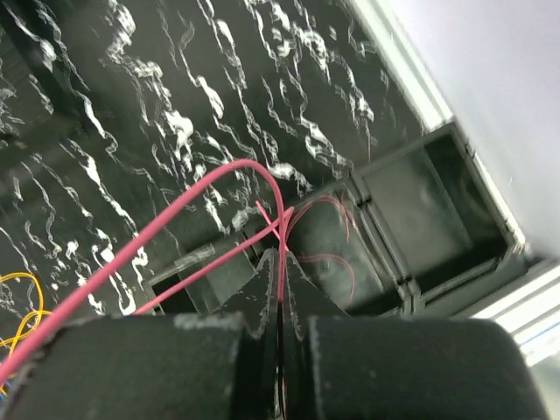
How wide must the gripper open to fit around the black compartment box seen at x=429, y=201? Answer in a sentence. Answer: I'd put it at 0.12 m.
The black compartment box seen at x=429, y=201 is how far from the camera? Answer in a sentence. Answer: I'd estimate 0.42 m.
